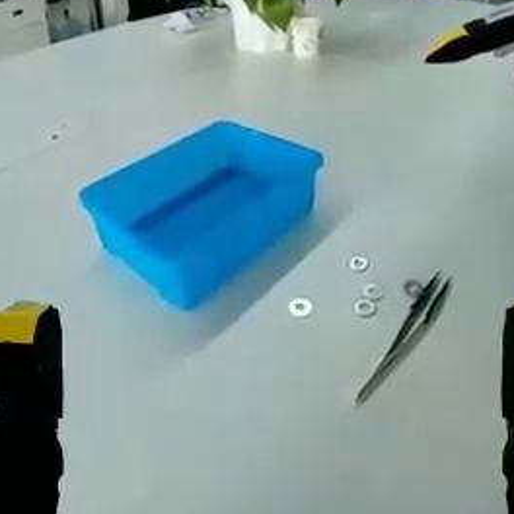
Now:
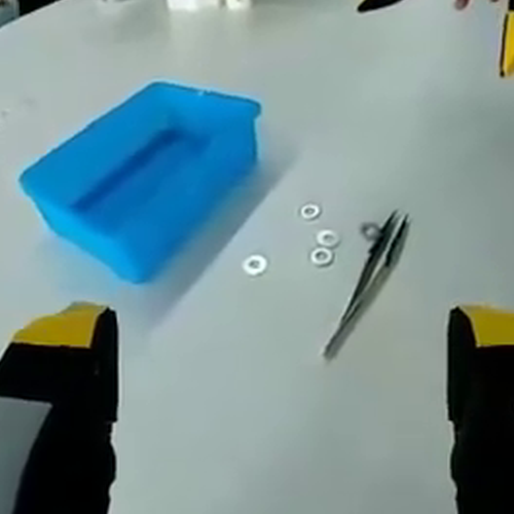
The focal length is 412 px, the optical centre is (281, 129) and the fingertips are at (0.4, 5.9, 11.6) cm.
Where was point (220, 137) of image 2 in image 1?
[282, 183]
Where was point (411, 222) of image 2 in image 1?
[453, 284]
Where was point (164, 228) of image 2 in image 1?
[216, 261]
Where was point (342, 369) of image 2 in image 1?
[374, 413]
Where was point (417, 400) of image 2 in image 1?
[439, 450]
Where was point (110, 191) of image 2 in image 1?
[166, 218]
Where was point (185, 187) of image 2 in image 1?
[242, 225]
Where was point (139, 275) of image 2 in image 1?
[187, 302]
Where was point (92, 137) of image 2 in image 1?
[155, 164]
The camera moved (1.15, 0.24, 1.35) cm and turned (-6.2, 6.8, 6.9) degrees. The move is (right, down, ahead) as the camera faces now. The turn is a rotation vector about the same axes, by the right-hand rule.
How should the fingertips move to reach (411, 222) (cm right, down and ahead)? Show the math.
In image 1: (453, 284)
Lens distortion: too large to triangulate
Depth by eye ≈ 27.6 cm
Right of the camera ≈ 9.2 cm
Down from the camera ≈ 6.6 cm
From the fingertips = (right, down, depth) - fingertips = (9.2, 6.6, 27.6) - (0.4, 5.9, 11.6) = (8.8, 0.7, 16.0) cm
Between the fingers? no
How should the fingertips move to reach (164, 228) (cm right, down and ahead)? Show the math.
In image 1: (216, 261)
Lens distortion: too large to triangulate
Depth by eye ≈ 25.1 cm
Right of the camera ≈ -7.5 cm
Down from the camera ≈ 6.4 cm
From the fingertips = (right, down, depth) - fingertips = (-7.5, 6.4, 25.1) - (0.4, 5.9, 11.6) = (-7.9, 0.5, 13.5) cm
Between the fingers? no
